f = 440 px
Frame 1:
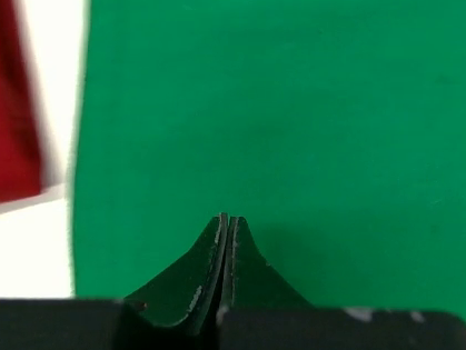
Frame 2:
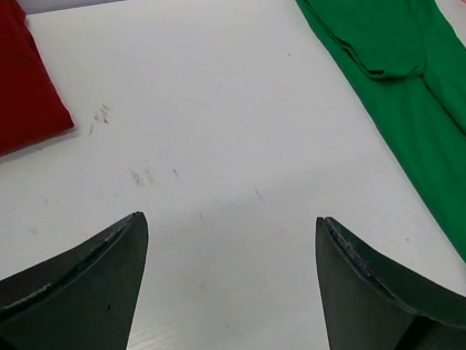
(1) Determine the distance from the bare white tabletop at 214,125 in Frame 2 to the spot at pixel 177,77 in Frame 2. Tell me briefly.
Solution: Approximately 8.0 centimetres.
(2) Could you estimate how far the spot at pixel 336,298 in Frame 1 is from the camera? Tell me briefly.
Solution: Around 21.0 centimetres.
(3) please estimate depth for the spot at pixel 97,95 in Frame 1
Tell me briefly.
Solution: Depth: 22.5 centimetres.
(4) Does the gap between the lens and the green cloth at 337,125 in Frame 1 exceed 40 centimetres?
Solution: no
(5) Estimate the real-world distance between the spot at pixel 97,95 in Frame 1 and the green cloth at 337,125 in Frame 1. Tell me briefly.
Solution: Looks like 12.5 centimetres.
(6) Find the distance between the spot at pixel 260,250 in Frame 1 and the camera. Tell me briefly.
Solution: I'd estimate 21.3 centimetres.
